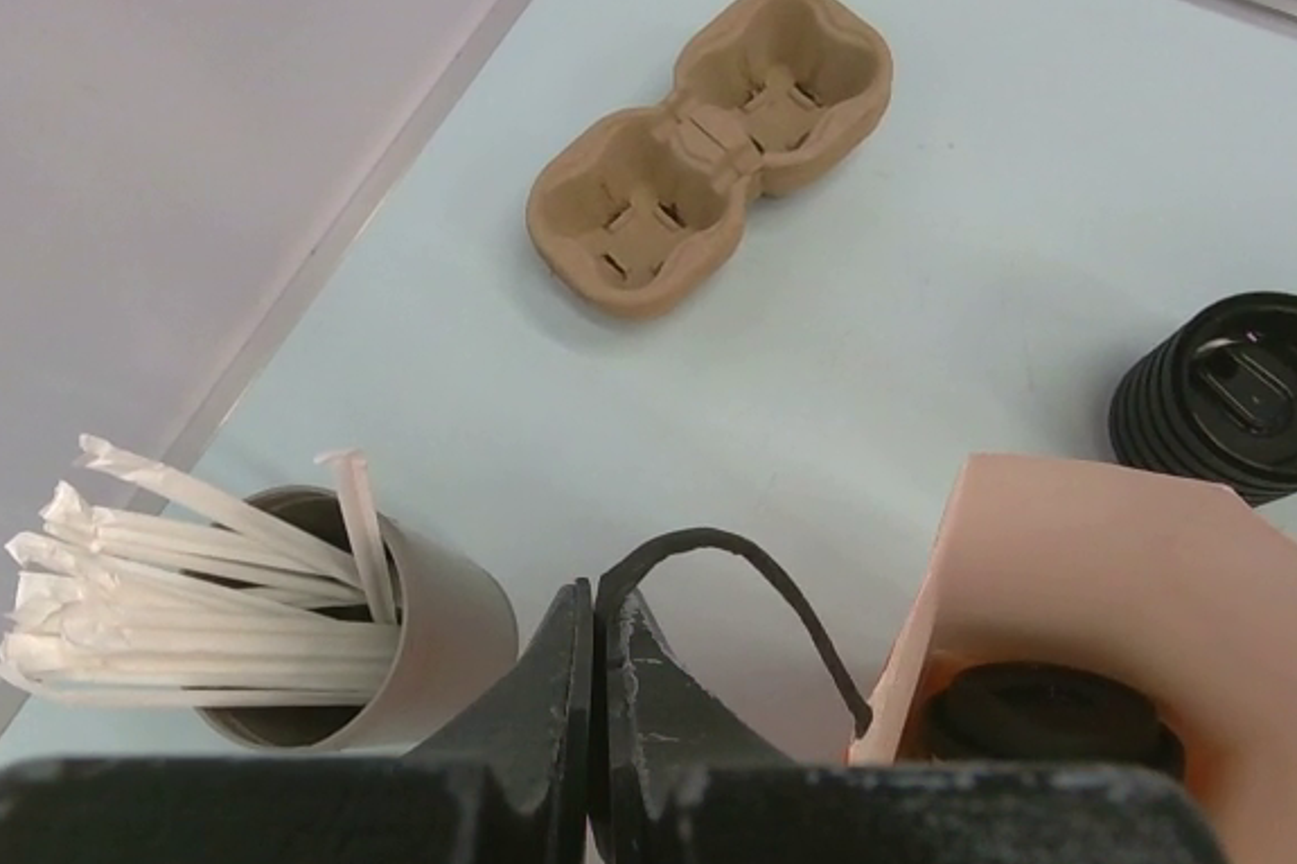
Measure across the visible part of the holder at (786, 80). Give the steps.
Real span ≈ 21.5 cm
Edges: (562, 277), (857, 19)
Span in the image = √((857 - 562)² + (277 - 19)²) = 392 px
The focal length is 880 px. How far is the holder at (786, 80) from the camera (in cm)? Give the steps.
Distance = focal length × real span / span in the image = 880 × 21.5 / 392 = 48.3 cm
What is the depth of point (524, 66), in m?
0.577
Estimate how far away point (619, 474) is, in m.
0.500
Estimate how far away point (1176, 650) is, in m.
0.278
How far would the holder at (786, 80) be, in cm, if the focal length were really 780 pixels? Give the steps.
Distance = focal length × real span / span in the image = 780 × 21.5 / 392 = 42.8 cm
